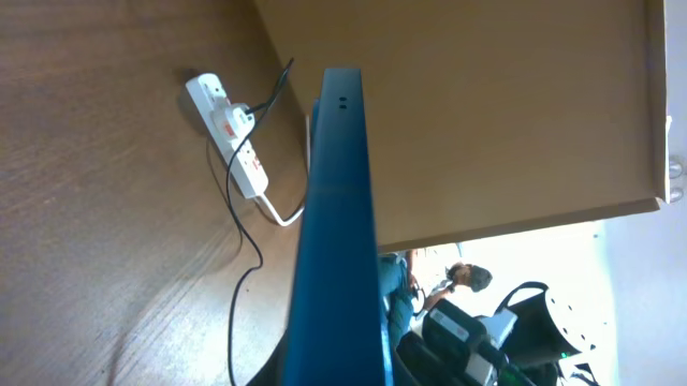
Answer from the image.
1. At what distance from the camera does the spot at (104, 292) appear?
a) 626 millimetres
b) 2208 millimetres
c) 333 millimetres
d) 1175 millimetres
c) 333 millimetres
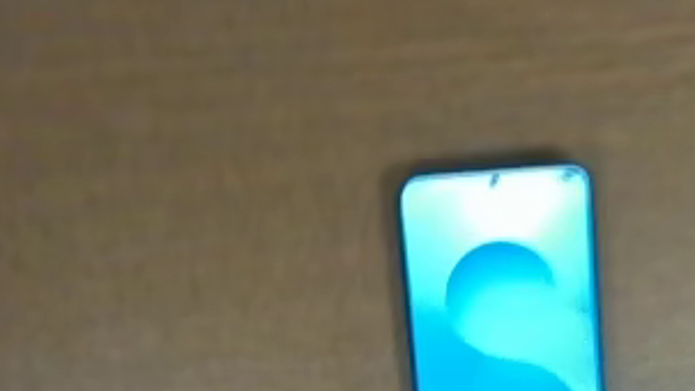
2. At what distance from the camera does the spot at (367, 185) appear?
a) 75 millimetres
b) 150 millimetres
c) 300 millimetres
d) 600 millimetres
c) 300 millimetres
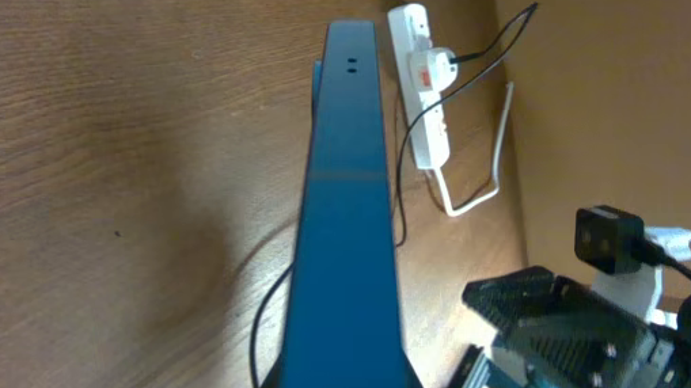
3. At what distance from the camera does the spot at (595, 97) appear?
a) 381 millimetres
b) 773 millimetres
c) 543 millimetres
b) 773 millimetres
